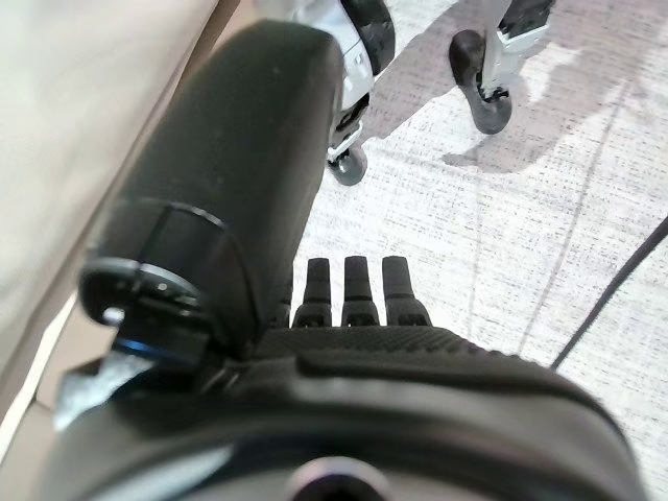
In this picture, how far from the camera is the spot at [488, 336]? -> 656 millimeters
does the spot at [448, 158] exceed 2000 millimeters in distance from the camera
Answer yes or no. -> No
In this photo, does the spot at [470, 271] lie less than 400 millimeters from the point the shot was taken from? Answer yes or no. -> No
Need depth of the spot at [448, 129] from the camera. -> 659 millimeters
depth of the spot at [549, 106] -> 629 millimeters
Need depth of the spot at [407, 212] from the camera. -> 675 millimeters
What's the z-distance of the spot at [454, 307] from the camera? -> 665 millimeters
